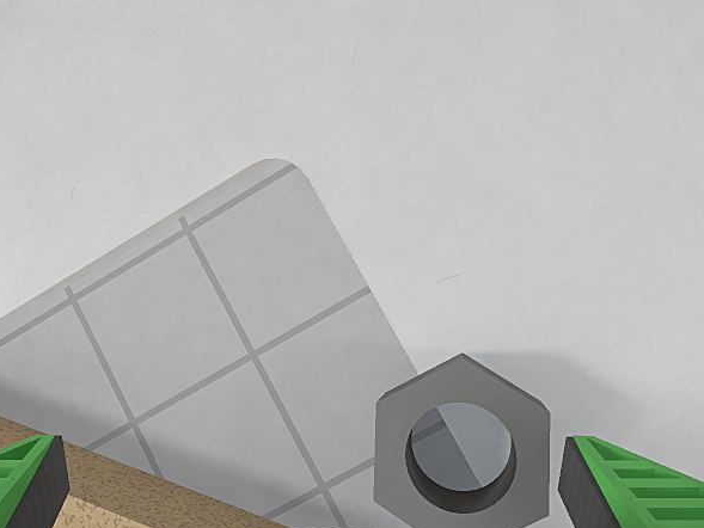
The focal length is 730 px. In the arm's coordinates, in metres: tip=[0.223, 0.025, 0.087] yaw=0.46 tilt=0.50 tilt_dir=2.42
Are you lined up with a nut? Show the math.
Nut: pixel (446, 505)
Going straight down, the gripper lands at: (366, 408)
Offset right in the image: about 0.021 m
Offset up in the image: about -0.019 m
Image right, in the arm's axes = (cos(yaw), sin(yaw)) = (cos(0.46), sin(0.46)) = (0.896, 0.444)
Image up, in the arm's axes = (-sin(yaw), cos(yaw)) = (-0.444, 0.896)
Move = offset right * image right + offset up * image up = 0.021 * (0.896, 0.444) + (-0.019) * (-0.444, 0.896) = (0.027, -0.008) m
New position = tip + move = (0.223, 0.025) + (0.027, -0.008) = (0.250, 0.017) m
Distance to move = sqrt(0.027^2 + (-0.008)^2) = 0.028 m
Lined up (within 0.02 m)? 0.028 >= 0.02, so no
